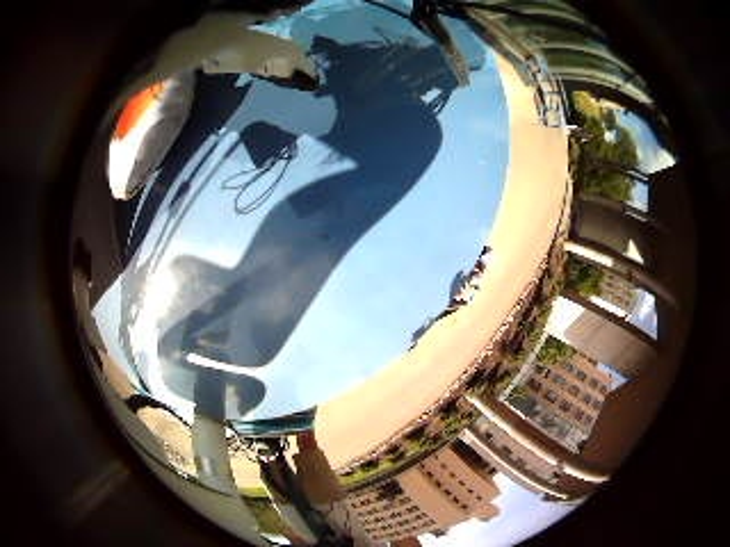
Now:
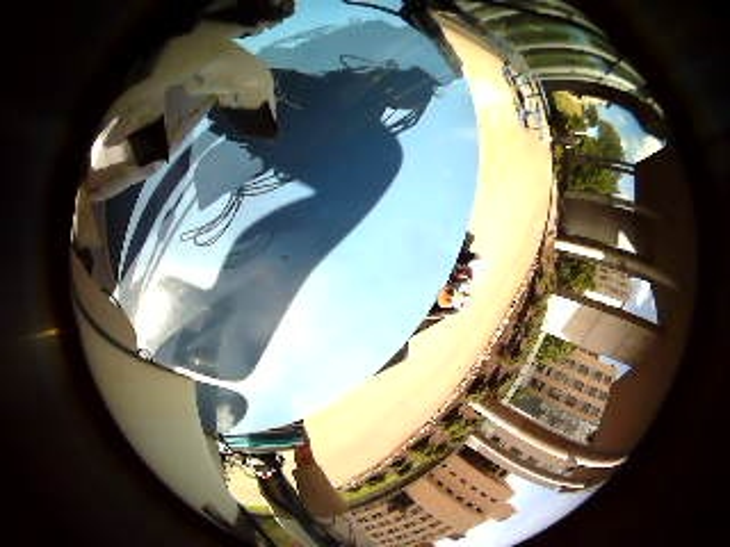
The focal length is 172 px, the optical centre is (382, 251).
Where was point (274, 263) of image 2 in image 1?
[309, 242]
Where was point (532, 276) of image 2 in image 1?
[541, 275]
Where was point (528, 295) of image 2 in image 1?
[534, 294]
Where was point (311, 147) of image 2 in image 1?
[353, 120]
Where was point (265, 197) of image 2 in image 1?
[303, 166]
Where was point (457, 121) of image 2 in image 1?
[490, 111]
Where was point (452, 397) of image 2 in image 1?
[451, 389]
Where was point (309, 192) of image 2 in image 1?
[349, 165]
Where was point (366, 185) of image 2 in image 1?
[405, 166]
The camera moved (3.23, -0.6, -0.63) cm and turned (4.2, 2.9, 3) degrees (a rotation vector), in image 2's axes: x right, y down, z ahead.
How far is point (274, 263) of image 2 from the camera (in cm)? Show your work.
Same point in image 1: (309, 242)
Lens distortion: too large to triangulate
Depth ≈ 16.3 cm
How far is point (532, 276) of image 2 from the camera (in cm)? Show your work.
Same point in image 1: (541, 275)
Lens distortion: too large to triangulate
Depth ≈ 411.9 cm
